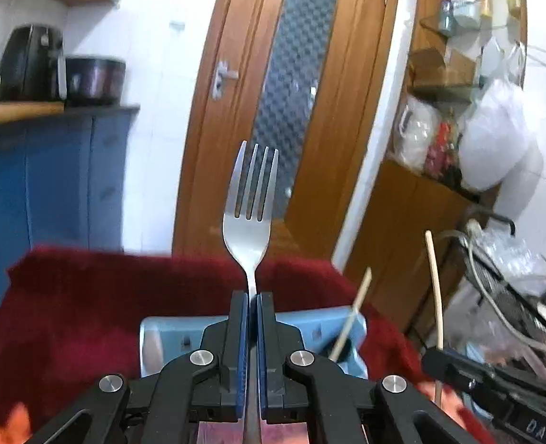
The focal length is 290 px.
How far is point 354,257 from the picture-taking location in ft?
4.577

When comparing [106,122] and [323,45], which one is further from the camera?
[323,45]

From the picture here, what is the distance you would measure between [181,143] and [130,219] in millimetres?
494

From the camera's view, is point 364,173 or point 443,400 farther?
point 364,173

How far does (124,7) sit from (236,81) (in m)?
0.707

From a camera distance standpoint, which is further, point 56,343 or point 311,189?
point 311,189

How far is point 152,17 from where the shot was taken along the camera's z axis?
105.9 cm

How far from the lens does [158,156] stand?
52.29 inches

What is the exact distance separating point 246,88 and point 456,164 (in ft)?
3.108

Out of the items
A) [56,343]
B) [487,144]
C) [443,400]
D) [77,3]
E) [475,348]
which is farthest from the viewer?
[77,3]

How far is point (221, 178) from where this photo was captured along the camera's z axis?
140.3cm

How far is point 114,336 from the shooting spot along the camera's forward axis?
0.938ft

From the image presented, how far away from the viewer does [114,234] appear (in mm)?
1346

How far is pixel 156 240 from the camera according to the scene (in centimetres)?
149.9

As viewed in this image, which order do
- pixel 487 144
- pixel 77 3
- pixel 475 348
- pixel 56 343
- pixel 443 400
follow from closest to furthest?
1. pixel 56 343
2. pixel 443 400
3. pixel 475 348
4. pixel 487 144
5. pixel 77 3

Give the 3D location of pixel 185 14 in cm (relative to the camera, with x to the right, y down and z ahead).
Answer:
(-38.9, -97.1, 107.7)

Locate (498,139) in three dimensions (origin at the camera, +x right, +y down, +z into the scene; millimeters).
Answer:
(517, -187, 505)

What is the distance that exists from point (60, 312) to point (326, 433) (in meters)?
0.365

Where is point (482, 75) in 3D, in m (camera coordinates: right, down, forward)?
(0.697, -0.478, 0.694)

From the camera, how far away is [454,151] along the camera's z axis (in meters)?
0.928

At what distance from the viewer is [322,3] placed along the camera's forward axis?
1.119 metres

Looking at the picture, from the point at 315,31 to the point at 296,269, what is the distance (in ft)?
3.910

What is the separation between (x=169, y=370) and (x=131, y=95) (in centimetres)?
144.6
